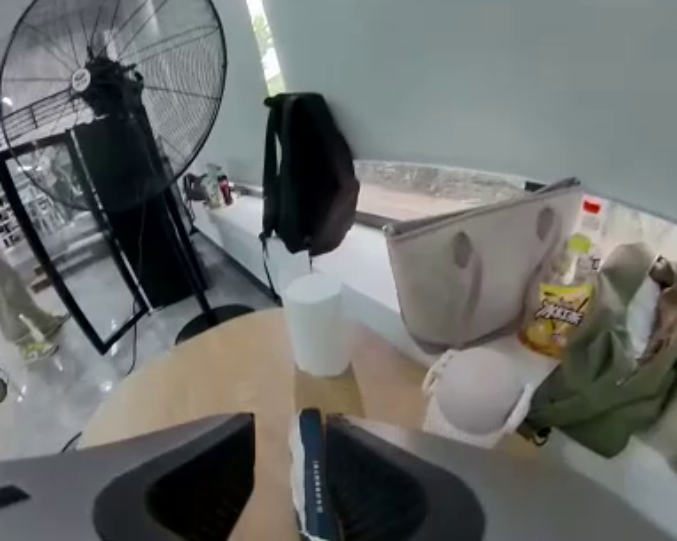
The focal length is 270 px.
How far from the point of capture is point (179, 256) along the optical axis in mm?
861

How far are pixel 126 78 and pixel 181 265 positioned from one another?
0.640 metres

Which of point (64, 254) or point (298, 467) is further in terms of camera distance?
point (64, 254)

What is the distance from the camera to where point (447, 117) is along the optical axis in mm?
515

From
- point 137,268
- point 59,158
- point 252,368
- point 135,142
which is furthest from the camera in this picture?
point 137,268

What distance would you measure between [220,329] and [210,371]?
0.102m

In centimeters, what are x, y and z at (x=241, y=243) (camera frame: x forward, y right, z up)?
(125.5, -46.9, 13.6)

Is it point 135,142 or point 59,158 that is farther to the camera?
point 59,158

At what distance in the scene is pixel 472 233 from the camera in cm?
35.5

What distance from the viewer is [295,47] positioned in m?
0.716

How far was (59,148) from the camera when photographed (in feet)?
2.419

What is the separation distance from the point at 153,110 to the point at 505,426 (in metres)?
0.940

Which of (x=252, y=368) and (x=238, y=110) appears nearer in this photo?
(x=252, y=368)

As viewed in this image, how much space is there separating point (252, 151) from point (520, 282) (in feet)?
4.078

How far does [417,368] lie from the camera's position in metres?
0.343

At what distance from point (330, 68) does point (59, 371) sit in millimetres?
1781

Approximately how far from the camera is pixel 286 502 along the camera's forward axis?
0.203 m

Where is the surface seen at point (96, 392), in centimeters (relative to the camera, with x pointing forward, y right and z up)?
(78.0, -100.4, -51.2)

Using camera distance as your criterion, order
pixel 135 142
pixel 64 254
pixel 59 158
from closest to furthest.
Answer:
1. pixel 135 142
2. pixel 59 158
3. pixel 64 254

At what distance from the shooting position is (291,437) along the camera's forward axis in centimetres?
26.5

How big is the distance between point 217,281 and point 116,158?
965mm

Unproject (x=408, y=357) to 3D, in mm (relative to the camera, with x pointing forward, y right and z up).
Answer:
(360, 99, -118)

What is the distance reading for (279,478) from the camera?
0.740 feet
